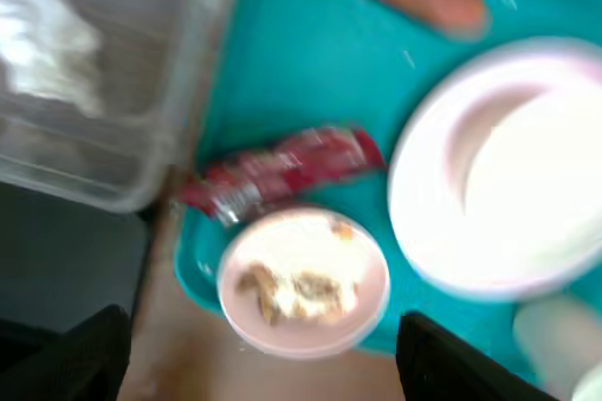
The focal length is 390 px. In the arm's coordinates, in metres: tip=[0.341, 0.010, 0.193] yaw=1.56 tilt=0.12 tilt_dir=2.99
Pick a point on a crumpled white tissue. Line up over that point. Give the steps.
Crumpled white tissue: at (34, 40)
Where the gripper would land: (259, 156)
Error right in the picture ≈ -0.130 m
Error up in the picture ≈ 0.070 m
Picture right, in the arm's axes = (cos(yaw), sin(yaw)) = (cos(1.56), sin(1.56)) = (0.011, 1.000)
Picture up, in the arm's axes = (-sin(yaw), cos(yaw)) = (-1.000, 0.011)
Move = error right × picture right + error up × picture up = -0.130 × (0.011, 1.000) + 0.070 × (-1.000, 0.011) = (-0.071, -0.129) m
Target = tip + move = (0.341, 0.010) + (-0.071, -0.129) = (0.270, -0.119) m
Length of the move = √((-0.071)² + (-0.129)²) = 0.147 m
Lined up to begin with (within 0.02 m)? 0.147 ≥ 0.02, so no
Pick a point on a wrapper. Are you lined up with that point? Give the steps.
Wrapper: at (282, 178)
Where the gripper would land: (259, 156)
Error right in the picture ≈ 0.015 m
Error up in the picture ≈ -0.017 m
Picture right, in the arm's axes = (cos(yaw), sin(yaw)) = (cos(1.56), sin(1.56)) = (0.011, 1.000)
Picture up, in the arm's axes = (-sin(yaw), cos(yaw)) = (-1.000, 0.011)
Move = error right × picture right + error up × picture up = 0.015 × (0.011, 1.000) + (-0.017) × (-1.000, 0.011) = (0.017, 0.015) m
Target = tip + move = (0.341, 0.010) + (0.017, 0.015) = (0.358, 0.025) m
Length of the move = √(0.017² + 0.015²) = 0.023 m
Lined up (within 0.02 m)? 0.023 ≥ 0.02, so no
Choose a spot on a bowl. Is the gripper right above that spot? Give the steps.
Bowl: at (302, 284)
Where the gripper would land: (259, 156)
Error right in the picture ≈ 0.033 m
Error up in the picture ≈ -0.103 m
Picture right, in the arm's axes = (cos(yaw), sin(yaw)) = (cos(1.56), sin(1.56)) = (0.011, 1.000)
Picture up, in the arm's axes = (-sin(yaw), cos(yaw)) = (-1.000, 0.011)
Move = error right × picture right + error up × picture up = 0.033 × (0.011, 1.000) + (-0.103) × (-1.000, 0.011) = (0.103, 0.032) m
Target = tip + move = (0.341, 0.010) + (0.103, 0.032) = (0.444, 0.042) m
Length of the move = √(0.103² + 0.032²) = 0.108 m
Lined up (within 0.02 m)? 0.108 ≥ 0.02, so no
